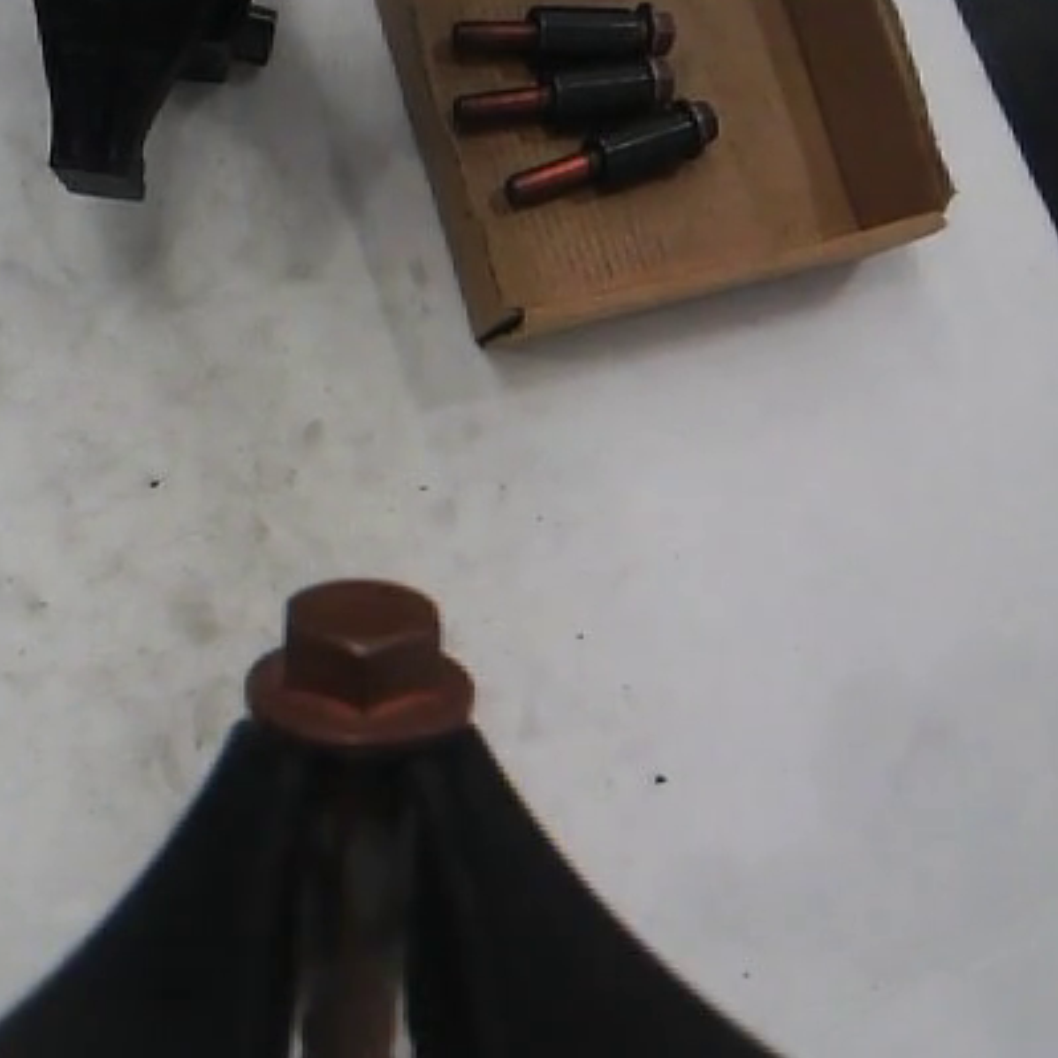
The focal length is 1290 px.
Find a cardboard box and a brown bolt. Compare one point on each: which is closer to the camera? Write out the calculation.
Cardboard box: at (823, 168), depth ≈ 45.3 cm
Brown bolt: at (364, 677), depth ≈ 10.7 cm
Comparison: 10.7 < 45.3
Closer to the camera: brown bolt
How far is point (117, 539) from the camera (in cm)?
38.3
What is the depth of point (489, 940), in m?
0.08
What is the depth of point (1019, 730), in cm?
43.7
